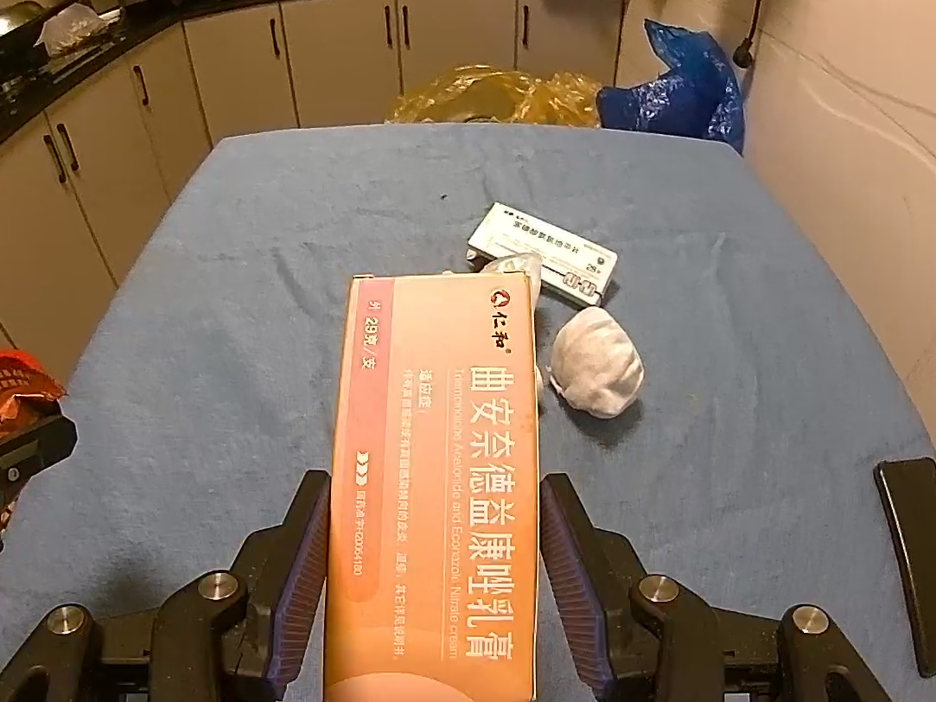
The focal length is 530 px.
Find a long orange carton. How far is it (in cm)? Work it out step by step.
Position in the image: (435, 454)
Endpoints: (332, 491), (536, 498)
Apparent size = sqrt((536 - 332)**2 + (498 - 491)**2) = 204 px
Real size ~ 4.2 cm
Depth = focal length * real size / apparent size = 530 * 4.2 / 204 = 10.9 cm
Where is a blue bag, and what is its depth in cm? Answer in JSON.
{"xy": [694, 98], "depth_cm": 78.3}
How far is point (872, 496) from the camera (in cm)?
26.7
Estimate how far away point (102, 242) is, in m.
1.17
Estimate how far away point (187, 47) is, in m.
1.45
